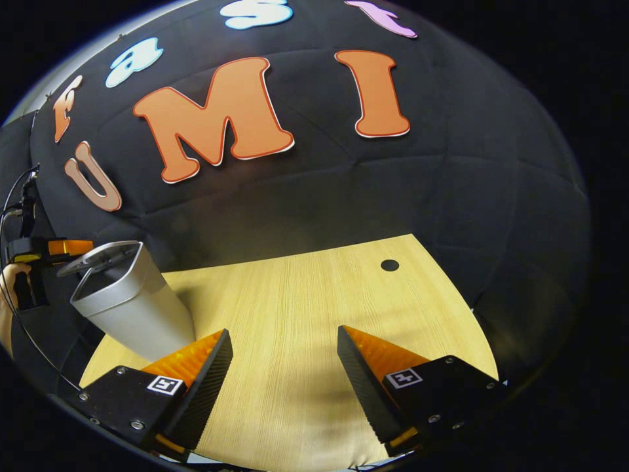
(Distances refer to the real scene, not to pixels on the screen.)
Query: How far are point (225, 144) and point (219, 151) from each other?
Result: roughly 2.4 centimetres
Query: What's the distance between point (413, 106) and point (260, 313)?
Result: roughly 75.9 centimetres
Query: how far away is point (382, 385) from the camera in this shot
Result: roughly 7.1 centimetres
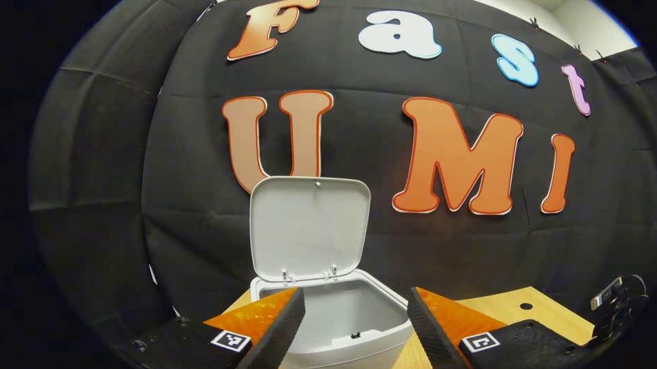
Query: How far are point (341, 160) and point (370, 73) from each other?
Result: roughly 27.0 centimetres
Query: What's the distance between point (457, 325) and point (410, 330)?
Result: roughly 19.9 centimetres
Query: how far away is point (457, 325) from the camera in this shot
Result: roughly 7.4 centimetres
